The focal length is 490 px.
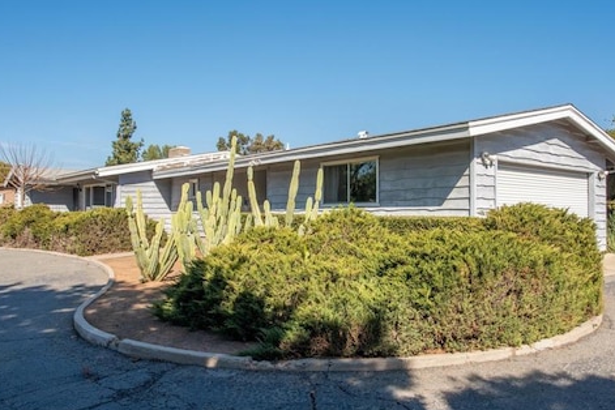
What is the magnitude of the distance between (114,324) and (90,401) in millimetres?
2490

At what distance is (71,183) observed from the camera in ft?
90.6

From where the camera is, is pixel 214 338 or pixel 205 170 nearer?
pixel 214 338

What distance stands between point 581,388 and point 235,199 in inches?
265

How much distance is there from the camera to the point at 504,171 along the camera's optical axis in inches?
442

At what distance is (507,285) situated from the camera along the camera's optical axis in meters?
5.29

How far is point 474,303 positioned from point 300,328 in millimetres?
1855

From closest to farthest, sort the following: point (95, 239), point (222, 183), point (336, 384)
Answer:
point (336, 384) < point (95, 239) < point (222, 183)

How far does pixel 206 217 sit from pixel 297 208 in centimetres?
602

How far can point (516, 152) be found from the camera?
1118 cm

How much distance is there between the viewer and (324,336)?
4.94 m

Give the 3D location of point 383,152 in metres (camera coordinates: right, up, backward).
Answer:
(1.86, 1.29, -11.96)

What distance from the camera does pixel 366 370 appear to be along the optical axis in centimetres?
469

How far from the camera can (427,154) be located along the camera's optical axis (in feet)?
36.6

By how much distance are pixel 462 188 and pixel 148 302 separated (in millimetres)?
6618

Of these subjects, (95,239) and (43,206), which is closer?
(95,239)

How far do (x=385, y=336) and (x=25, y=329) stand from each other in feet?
16.1

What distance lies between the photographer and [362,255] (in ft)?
20.7

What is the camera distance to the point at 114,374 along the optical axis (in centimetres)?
490

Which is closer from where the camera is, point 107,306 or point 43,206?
point 107,306

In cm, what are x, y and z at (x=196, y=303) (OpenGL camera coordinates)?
(-136, -122, -617)

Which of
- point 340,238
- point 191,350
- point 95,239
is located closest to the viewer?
point 191,350

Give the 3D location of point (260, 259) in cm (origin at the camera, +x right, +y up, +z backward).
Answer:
(-56, -66, -600)
